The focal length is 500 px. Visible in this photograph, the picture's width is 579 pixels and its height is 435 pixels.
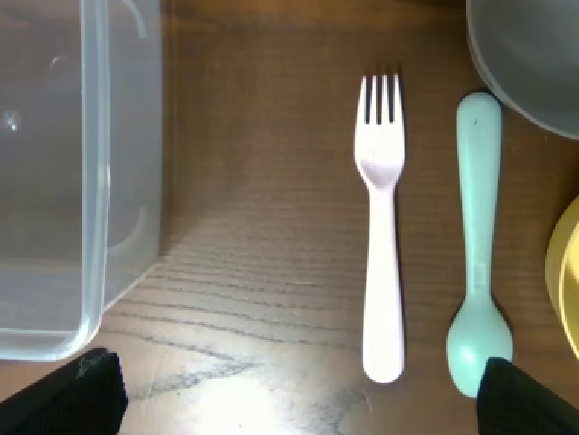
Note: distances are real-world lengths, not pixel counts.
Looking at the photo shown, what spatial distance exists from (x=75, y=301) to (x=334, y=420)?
0.162m

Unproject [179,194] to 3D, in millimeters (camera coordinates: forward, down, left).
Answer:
(271, -13, 60)

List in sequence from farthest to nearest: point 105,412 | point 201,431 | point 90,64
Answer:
point 201,431 > point 90,64 > point 105,412

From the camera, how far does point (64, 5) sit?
26.3cm

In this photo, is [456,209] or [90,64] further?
[456,209]

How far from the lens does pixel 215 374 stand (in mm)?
282

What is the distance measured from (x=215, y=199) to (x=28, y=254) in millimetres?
114

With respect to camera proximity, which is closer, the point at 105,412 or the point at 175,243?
the point at 105,412

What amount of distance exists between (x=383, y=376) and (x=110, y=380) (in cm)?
20.1

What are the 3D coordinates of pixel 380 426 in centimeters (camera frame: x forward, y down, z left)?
(27.6, 11.7, -5.1)

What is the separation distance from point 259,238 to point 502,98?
140mm

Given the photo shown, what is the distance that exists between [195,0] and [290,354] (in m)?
0.197

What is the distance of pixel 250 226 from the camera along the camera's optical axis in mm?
269

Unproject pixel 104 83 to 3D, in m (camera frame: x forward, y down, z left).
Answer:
(0.164, -0.045, 0.061)

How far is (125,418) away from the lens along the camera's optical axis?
0.953 ft

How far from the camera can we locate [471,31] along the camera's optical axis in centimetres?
20.8

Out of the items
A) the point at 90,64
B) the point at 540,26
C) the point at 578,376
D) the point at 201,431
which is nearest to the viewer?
the point at 90,64

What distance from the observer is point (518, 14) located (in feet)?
0.791

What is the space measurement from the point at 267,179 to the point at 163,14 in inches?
4.04

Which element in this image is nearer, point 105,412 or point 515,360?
point 105,412

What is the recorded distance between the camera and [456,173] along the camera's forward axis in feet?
0.836

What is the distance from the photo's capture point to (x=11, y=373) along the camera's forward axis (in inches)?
11.57

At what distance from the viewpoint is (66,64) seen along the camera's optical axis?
26.7 cm
